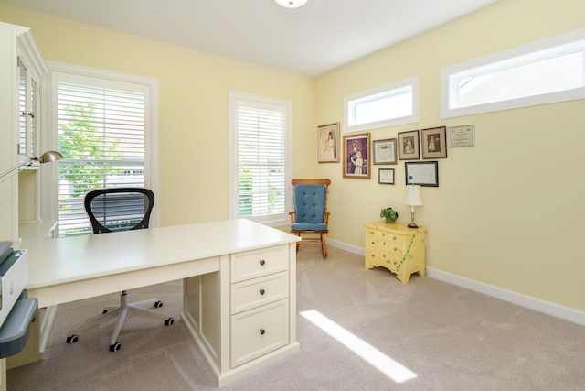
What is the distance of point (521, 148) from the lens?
270 centimetres

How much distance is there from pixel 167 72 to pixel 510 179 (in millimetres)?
4095

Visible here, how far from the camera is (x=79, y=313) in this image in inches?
101

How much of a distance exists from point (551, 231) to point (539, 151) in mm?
718

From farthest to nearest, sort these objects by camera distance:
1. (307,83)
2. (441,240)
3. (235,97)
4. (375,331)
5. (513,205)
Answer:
(307,83)
(235,97)
(441,240)
(513,205)
(375,331)

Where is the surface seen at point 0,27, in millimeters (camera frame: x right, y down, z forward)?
(-1655, -953, 1626)

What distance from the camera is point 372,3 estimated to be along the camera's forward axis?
2.80 meters

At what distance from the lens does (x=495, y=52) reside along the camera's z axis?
2.84 metres

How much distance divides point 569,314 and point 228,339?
2.84 meters

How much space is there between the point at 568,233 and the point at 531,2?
6.82ft

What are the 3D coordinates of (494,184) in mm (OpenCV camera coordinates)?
(2039, -111, 2902)

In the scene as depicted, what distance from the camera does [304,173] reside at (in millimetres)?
5102

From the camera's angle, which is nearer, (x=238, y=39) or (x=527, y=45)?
(x=527, y=45)

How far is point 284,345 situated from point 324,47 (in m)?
3.53

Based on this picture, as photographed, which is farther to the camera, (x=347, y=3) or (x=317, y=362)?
(x=347, y=3)

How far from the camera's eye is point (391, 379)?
1743 millimetres

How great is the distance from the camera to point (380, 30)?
336 cm

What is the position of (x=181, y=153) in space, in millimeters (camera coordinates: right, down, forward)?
(-1483, -561, 3830)

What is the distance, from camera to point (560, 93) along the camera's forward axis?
2.45m

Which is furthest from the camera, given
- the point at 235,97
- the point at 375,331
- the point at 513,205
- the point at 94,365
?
the point at 235,97

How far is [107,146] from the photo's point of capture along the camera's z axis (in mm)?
3373

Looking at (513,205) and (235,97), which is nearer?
(513,205)

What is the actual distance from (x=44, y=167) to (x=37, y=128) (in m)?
0.48
